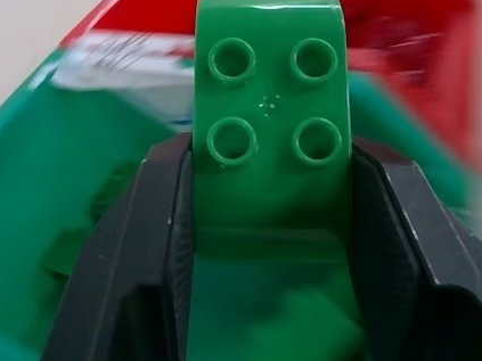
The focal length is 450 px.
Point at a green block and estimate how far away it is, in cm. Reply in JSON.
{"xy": [272, 113], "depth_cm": 8.4}
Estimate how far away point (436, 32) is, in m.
0.228
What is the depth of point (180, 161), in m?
0.078
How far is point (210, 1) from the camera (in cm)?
9.2
